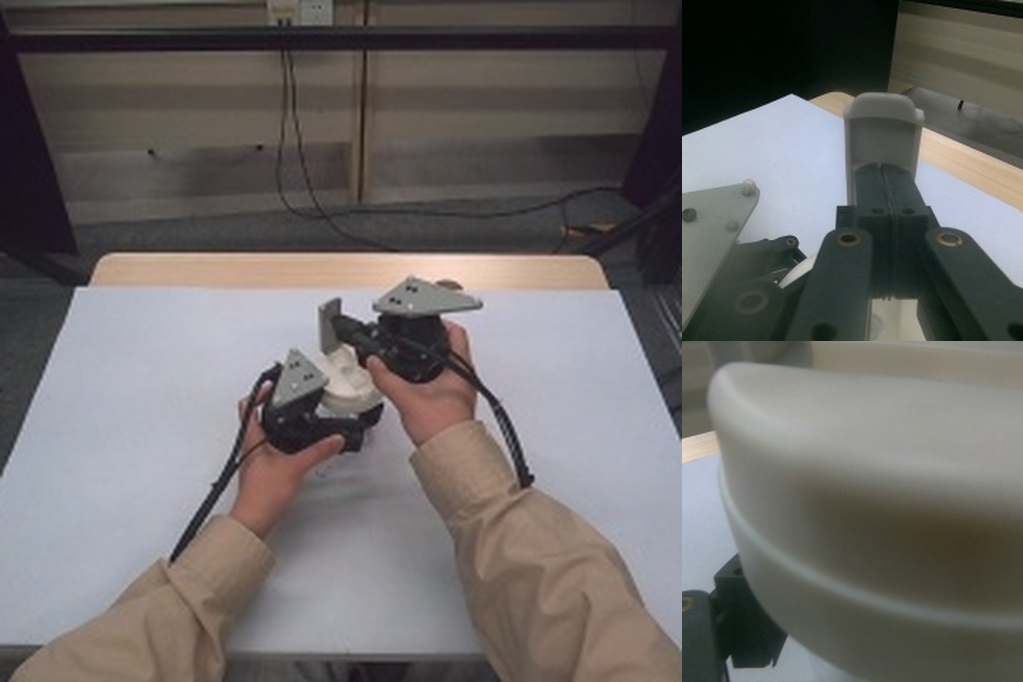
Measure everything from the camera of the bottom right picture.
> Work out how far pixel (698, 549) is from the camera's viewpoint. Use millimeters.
186 millimeters.
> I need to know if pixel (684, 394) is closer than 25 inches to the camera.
no
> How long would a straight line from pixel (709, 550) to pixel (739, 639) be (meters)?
0.123 meters or so.
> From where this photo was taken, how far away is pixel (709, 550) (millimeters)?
The camera is 184 millimeters from pixel (709, 550).
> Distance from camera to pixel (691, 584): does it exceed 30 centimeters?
no
